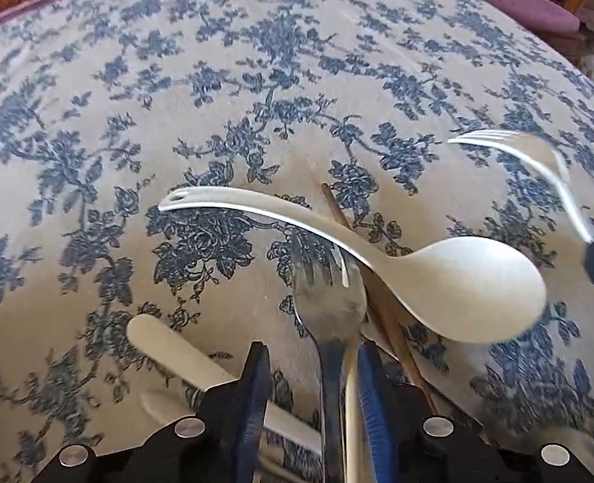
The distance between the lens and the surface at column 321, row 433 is 12.8 centimetres.
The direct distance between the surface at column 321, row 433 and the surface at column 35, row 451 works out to 11.6 centimetres.
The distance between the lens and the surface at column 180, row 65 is 26.2 centimetres.
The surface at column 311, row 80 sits 25.2 centimetres from the camera.
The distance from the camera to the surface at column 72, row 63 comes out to 27.1 centimetres.
